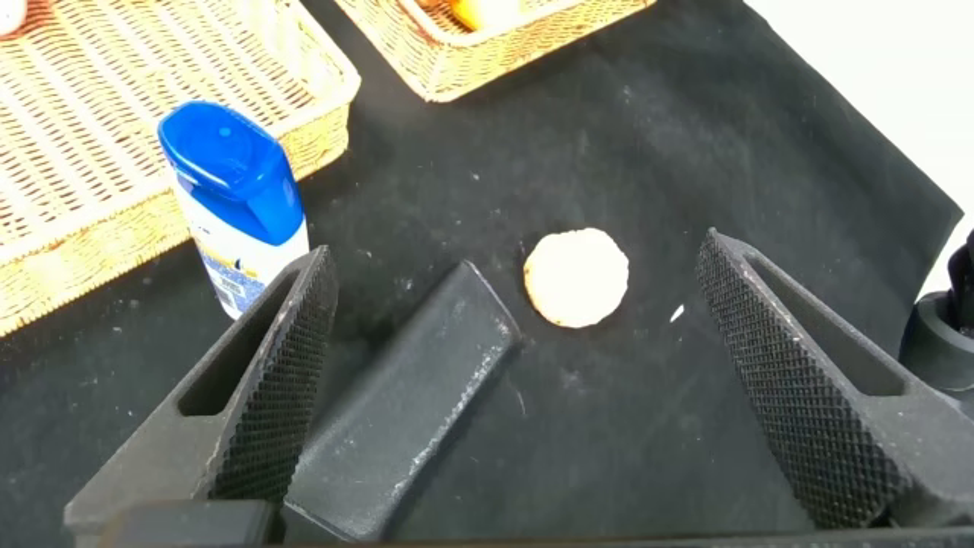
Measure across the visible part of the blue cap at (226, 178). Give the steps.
Actual size: about 3.6 cm
Endpoints: (204, 207), (263, 131)
Size in pixels = sqrt((263 - 204)^2 + (207 - 131)^2) = 96 px
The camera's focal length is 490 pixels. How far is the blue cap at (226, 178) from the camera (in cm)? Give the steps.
Depth = focal length * actual size / size in pixels = 490 * 3.6 / 96 = 18.4 cm
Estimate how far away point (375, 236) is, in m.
0.362
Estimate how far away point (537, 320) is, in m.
0.377
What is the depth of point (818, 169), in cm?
57.4
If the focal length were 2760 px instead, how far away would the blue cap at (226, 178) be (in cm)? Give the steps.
Depth = focal length * actual size / size in pixels = 2760 * 3.6 / 96 = 103.5 cm
